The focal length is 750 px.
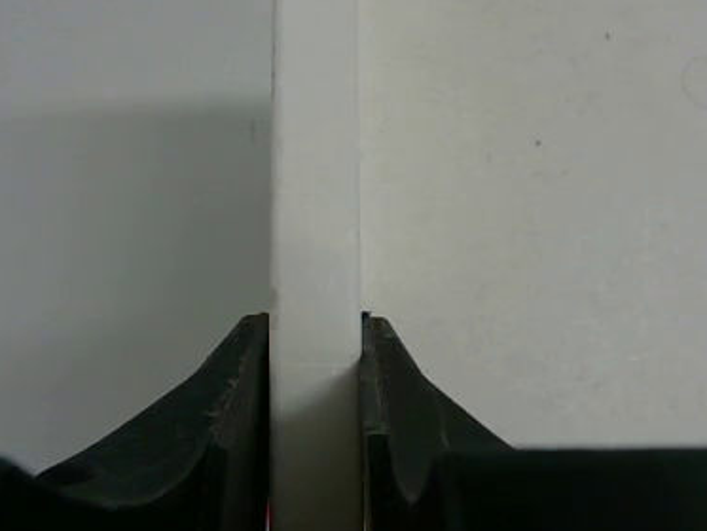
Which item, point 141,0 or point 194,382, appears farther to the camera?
point 141,0

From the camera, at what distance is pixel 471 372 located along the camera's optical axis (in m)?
0.150

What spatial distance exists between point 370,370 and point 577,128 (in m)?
0.079

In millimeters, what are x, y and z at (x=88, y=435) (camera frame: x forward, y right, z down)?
(369, -131, 84)

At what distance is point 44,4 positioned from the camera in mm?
397

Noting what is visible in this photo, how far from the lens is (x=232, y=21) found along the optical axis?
0.404 m

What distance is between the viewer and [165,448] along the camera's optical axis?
0.272 ft

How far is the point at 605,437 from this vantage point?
15.3 cm

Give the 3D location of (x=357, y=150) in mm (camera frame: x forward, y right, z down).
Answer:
(124, 1, -19)

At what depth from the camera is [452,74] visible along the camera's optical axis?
0.519 ft

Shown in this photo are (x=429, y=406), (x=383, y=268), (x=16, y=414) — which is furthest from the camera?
(x=16, y=414)

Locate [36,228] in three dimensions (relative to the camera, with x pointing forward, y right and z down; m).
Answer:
(0.382, -0.164, -0.019)

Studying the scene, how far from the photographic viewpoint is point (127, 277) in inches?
15.04

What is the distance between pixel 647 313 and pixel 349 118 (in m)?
0.077

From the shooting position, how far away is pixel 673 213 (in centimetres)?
15.7

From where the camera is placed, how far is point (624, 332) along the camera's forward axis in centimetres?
15.3

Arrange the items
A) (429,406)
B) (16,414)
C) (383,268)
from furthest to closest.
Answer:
(16,414) → (383,268) → (429,406)

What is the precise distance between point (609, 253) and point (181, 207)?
0.906 ft

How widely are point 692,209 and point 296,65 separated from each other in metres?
0.091

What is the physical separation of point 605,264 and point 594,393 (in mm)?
27

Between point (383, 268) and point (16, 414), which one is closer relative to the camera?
point (383, 268)

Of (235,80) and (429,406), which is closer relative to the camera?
(429,406)

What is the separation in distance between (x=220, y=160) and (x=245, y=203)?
0.027 m
